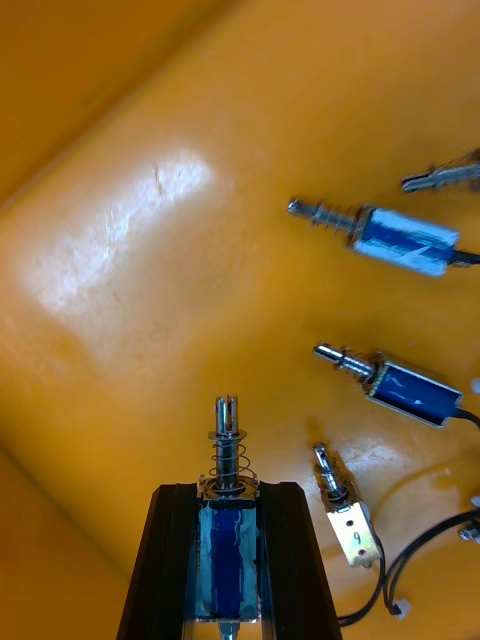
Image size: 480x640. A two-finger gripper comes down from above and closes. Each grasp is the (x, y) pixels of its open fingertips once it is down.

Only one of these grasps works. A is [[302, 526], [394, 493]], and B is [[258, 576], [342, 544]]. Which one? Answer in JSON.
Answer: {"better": "A", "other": "finger_hits_object"}

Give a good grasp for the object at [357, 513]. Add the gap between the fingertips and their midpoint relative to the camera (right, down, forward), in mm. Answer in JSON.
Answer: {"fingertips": [[297, 506], [384, 478]], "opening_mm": 37, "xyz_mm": [44, 74, 158]}

